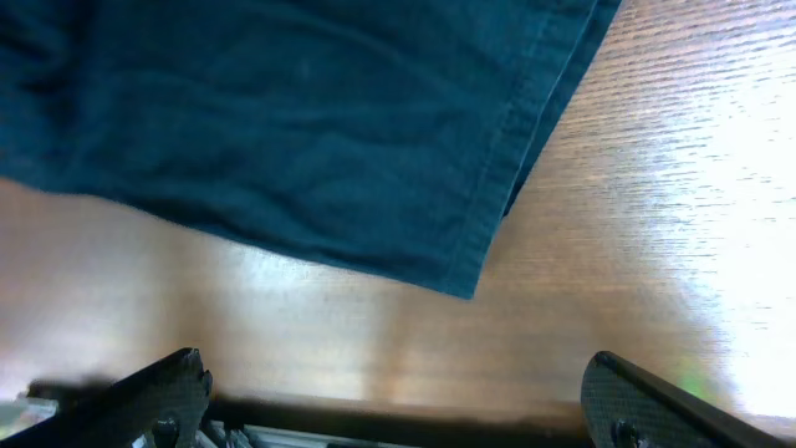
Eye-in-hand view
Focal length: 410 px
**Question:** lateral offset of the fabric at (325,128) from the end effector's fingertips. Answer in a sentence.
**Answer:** Seen from the wrist camera, the fabric is offset from the fingertips by 3.0cm left.

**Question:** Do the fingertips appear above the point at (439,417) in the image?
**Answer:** Yes.

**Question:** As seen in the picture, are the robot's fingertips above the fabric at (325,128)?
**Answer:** No.

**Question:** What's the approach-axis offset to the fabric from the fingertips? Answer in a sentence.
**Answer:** The fabric lies ahead of the gripper tips, along the gripper axis, by 10.0cm.

